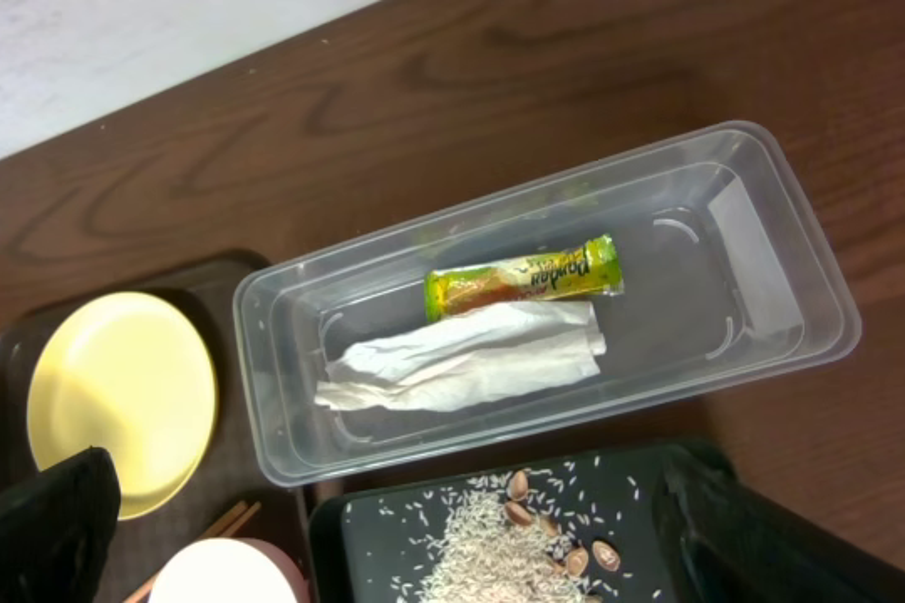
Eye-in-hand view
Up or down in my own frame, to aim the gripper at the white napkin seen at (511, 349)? down
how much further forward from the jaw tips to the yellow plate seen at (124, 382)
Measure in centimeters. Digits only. 32.6
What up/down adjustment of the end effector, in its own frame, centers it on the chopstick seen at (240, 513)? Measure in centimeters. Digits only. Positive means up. -25.5
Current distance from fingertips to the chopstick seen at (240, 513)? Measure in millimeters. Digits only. 368
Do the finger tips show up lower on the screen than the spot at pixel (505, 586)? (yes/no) No
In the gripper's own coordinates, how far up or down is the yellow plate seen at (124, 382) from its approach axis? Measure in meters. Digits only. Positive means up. -0.191
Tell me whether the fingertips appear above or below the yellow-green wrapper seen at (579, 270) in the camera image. Below
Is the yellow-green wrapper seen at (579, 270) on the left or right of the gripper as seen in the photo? right
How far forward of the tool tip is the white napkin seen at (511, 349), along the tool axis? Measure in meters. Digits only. 0.241
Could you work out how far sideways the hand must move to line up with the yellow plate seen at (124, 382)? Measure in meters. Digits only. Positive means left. 0.224
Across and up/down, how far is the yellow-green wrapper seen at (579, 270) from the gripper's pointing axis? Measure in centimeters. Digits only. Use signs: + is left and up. -13.2, -6.2
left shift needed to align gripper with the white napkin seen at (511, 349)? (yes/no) No
